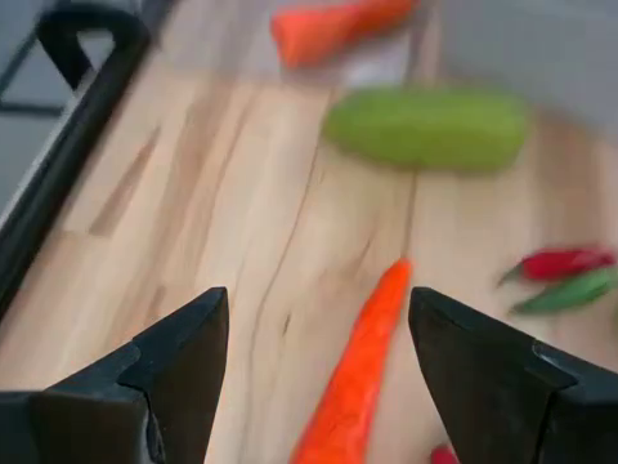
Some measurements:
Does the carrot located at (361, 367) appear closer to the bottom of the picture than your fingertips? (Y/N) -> Y
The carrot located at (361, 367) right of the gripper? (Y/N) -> Y
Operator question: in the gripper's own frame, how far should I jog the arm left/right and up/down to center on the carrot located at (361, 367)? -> 1.1 inches to the right, 2.9 inches down
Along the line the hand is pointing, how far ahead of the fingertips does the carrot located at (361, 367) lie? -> 2.8 inches
